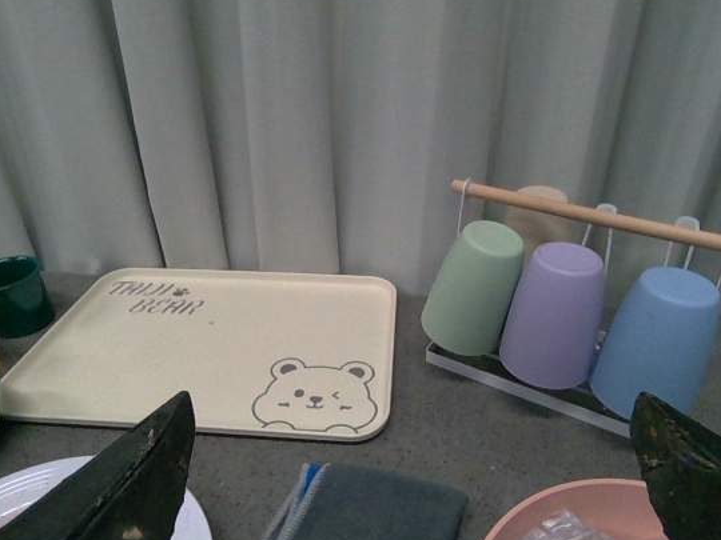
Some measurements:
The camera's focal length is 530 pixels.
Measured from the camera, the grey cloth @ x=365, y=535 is 0.361 m away.
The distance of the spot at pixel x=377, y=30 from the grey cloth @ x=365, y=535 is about 0.460 m.
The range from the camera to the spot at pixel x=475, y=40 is 0.533 m.
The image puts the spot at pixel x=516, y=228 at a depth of 0.536 m.
